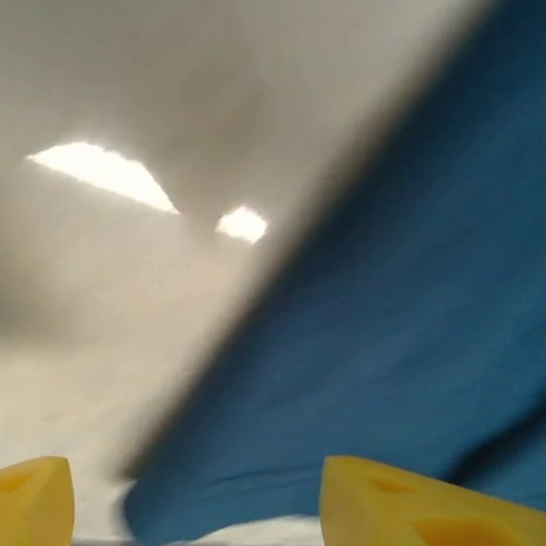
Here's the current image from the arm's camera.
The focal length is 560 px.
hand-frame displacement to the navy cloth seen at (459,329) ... 0.064 metres to the right, 0.001 metres up, 0.046 metres forward.
